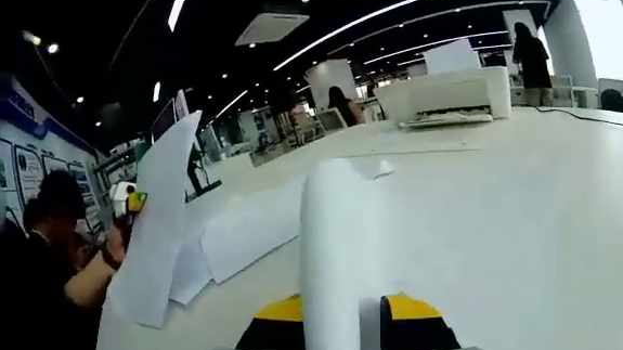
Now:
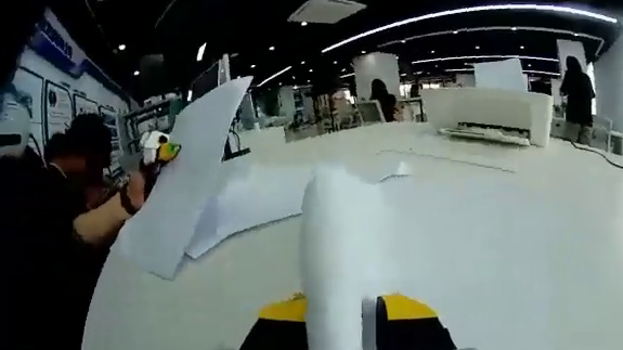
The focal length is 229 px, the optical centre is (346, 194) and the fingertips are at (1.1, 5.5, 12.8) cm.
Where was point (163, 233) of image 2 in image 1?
[146, 283]
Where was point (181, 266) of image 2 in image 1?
[169, 313]
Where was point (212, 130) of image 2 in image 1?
[173, 172]
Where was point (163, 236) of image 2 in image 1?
[146, 286]
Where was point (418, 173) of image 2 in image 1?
[392, 171]
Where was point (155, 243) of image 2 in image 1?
[140, 294]
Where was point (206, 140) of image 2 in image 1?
[169, 183]
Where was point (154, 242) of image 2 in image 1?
[139, 293]
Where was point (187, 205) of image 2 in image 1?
[165, 251]
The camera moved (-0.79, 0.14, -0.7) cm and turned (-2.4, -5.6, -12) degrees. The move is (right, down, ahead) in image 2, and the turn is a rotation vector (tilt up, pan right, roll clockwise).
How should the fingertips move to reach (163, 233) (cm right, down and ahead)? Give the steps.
Same point in image 1: (146, 283)
Lens distortion: too large to triangulate
Estimated depth ≈ 19.9 cm
Right of the camera ≈ -21.3 cm
Down from the camera ≈ 4.5 cm
From the fingertips = (right, down, depth) - fingertips = (-21.3, 4.5, 19.9) - (1.1, 5.5, 12.8) = (-22.4, -1.0, 7.1) cm
Between the fingers? no
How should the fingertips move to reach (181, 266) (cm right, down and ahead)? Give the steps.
Same point in image 1: (169, 313)
Lens distortion: too large to triangulate
Estimated depth ≈ 16.8 cm
Right of the camera ≈ -15.7 cm
Down from the camera ≈ 6.8 cm
From the fingertips = (right, down, depth) - fingertips = (-15.7, 6.8, 16.8) - (1.1, 5.5, 12.8) = (-16.8, 1.3, 4.0) cm
Between the fingers? no
